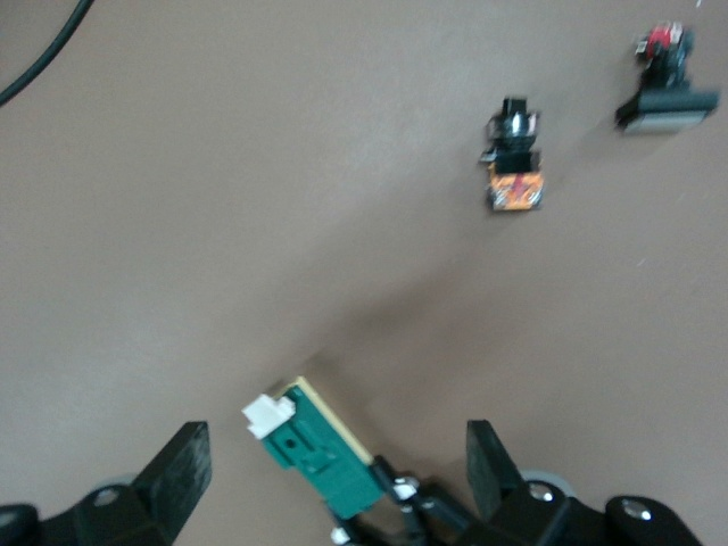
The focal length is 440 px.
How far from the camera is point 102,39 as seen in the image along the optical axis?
340 mm

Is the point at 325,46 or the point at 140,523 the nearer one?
the point at 140,523

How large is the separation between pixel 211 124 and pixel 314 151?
8.5 centimetres

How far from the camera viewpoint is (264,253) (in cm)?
36.2

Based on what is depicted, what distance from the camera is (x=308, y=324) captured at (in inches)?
14.61

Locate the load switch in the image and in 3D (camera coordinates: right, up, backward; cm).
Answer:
(313, 449), at (-4.2, -13.7, -34.4)

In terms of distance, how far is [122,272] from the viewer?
1.239 ft

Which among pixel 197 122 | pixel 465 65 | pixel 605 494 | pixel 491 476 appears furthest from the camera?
pixel 605 494

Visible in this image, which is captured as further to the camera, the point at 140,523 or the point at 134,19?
the point at 134,19

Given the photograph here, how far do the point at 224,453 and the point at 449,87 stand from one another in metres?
0.369

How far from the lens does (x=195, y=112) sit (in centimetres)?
34.5

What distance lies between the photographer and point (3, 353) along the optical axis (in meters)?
0.405

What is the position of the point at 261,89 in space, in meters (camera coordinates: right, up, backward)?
(-0.081, 0.143, -0.337)

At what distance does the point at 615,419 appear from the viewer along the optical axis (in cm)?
36.3

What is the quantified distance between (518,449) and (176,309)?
1.044ft

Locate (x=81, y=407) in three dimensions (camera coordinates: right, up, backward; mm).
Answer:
(-268, -125, -409)

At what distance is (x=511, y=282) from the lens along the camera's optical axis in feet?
1.142

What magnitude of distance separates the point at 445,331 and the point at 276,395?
0.508 feet
